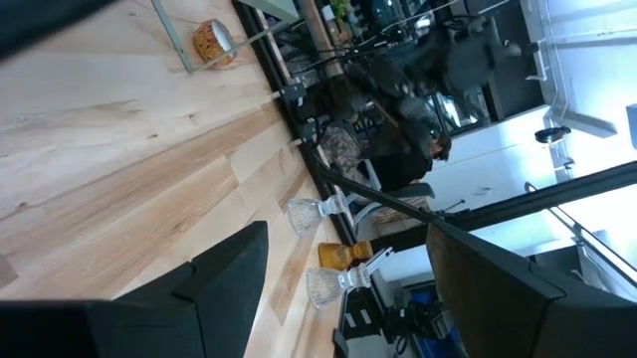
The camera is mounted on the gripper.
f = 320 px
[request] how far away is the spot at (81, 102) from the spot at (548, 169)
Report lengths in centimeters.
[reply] approximately 503.0 cm
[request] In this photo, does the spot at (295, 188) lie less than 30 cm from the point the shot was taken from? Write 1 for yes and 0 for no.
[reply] 0
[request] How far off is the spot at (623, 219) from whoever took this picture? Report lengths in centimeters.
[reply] approximately 320.0 cm
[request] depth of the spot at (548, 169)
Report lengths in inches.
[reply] approximately 163.9 in
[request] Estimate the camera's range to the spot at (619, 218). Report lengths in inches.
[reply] approximately 127.3 in
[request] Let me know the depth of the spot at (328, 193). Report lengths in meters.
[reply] approximately 0.778 m
